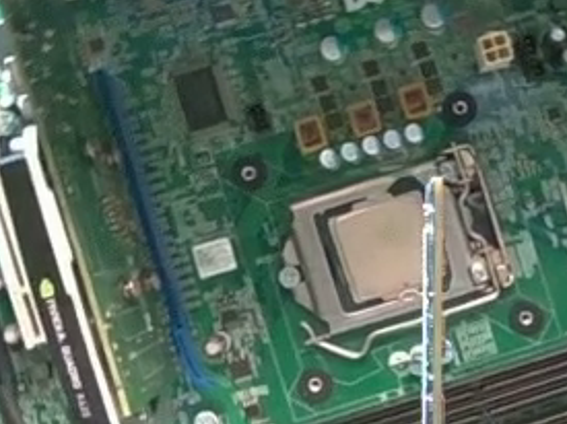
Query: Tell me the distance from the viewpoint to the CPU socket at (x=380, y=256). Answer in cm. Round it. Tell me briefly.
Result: Around 27 cm.
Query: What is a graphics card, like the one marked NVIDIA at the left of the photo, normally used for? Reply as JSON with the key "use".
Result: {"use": "processing and outputting images to a display"}
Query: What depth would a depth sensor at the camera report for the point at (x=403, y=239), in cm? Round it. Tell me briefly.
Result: Its depth is about 27 cm.
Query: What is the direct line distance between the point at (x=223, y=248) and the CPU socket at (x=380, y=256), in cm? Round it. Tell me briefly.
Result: Looks like 5 cm.
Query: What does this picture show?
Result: It shows a green computer circuit board seen from above, with a processor in its socket, a graphics card at the left and a thin strip reaching in over the socket.
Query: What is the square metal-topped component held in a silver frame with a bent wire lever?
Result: A computer processor (CPU)
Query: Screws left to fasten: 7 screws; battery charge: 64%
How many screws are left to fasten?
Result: There are 7 screws left to fasten.
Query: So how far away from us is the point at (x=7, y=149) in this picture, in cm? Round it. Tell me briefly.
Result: It's about 22 cm away.
